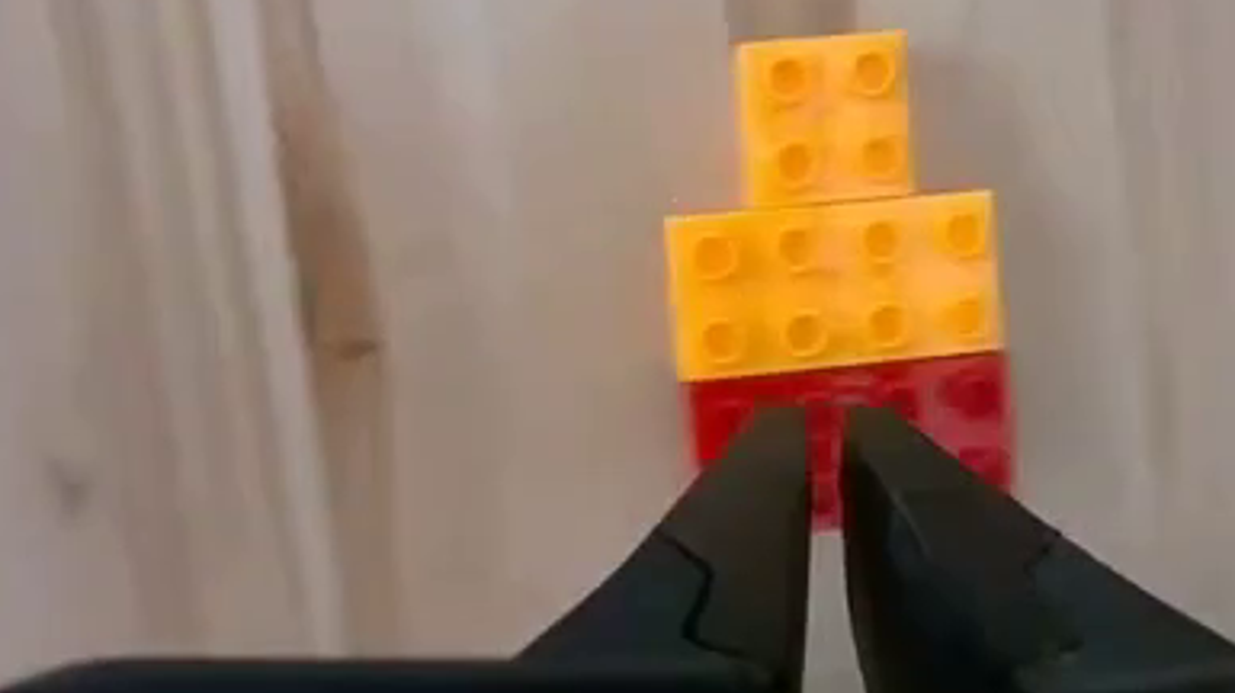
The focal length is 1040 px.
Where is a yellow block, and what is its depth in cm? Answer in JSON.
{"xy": [845, 283], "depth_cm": 20.0}
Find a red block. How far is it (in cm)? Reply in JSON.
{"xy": [944, 393], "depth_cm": 20.3}
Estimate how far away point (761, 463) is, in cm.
8.9
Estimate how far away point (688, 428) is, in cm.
22.0
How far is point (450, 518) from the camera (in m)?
0.217
